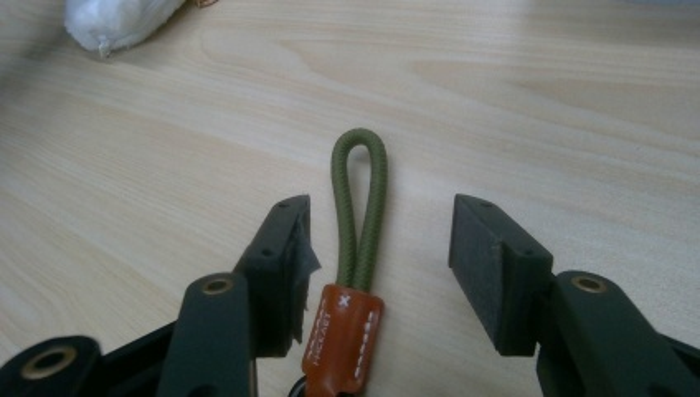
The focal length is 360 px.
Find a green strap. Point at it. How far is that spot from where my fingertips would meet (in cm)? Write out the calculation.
Where the fingertips would meet: pixel (377, 219), depth ≈ 11.2 cm
Green strap: pixel (355, 258), depth ≈ 14.5 cm
Ahead = object depth - fingertip depth = 14.5 - 11.2 = 3.3 cm
Right of the fingertips ≈ -0.6 cm
Down from the fingertips ≈ 1.8 cm
Total distance = √(ahead² + right² + down²) = √(3.3² + (-0.6)² + 1.8²) = 3.8 cm
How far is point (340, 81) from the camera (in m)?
0.187
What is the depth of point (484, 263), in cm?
8.3
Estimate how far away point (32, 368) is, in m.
0.050
